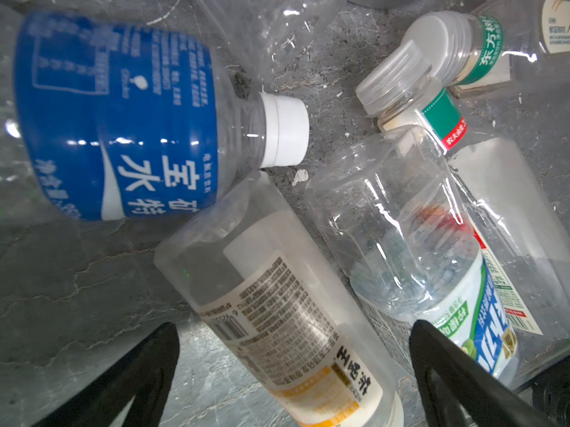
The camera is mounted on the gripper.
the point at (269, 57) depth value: 5.6 inches
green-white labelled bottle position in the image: (435, 259)
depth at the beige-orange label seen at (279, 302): 3.6 inches
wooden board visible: No
